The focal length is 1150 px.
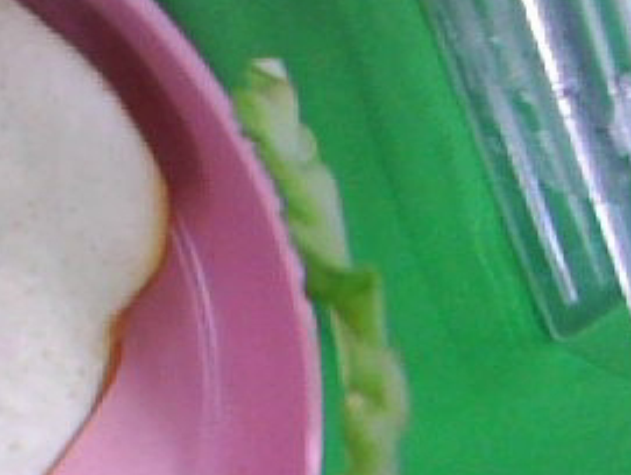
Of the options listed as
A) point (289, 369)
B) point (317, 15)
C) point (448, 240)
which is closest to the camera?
point (289, 369)

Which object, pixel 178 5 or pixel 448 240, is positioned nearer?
pixel 178 5

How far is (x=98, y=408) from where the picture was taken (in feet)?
0.708

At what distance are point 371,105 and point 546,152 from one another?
50mm

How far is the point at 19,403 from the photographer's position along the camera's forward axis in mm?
191

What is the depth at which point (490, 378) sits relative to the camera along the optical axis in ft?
0.900

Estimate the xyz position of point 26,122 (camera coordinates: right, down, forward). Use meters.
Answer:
(-0.046, -0.018, 0.189)

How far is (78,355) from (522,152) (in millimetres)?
124

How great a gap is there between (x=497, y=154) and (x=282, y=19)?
0.206 feet

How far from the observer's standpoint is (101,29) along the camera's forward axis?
0.649ft

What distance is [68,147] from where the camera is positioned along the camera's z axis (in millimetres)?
193

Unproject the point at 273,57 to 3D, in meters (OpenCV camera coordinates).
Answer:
(-0.008, -0.037, 0.239)

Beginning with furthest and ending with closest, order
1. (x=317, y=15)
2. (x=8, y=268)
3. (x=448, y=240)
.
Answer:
(x=448, y=240), (x=317, y=15), (x=8, y=268)

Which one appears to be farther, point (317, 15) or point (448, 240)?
point (448, 240)

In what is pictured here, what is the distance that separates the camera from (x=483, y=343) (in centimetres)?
27.2

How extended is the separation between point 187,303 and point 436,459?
8.3cm

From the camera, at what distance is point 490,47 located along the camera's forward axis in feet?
0.870

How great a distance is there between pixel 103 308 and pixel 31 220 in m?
0.019

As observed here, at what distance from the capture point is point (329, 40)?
24.5 cm

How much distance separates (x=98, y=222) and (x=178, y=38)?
3.3cm

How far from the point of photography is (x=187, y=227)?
0.215 meters

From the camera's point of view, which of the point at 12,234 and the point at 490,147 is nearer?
the point at 12,234

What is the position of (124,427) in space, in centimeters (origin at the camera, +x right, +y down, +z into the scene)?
(-3.6, 3.6, 21.9)
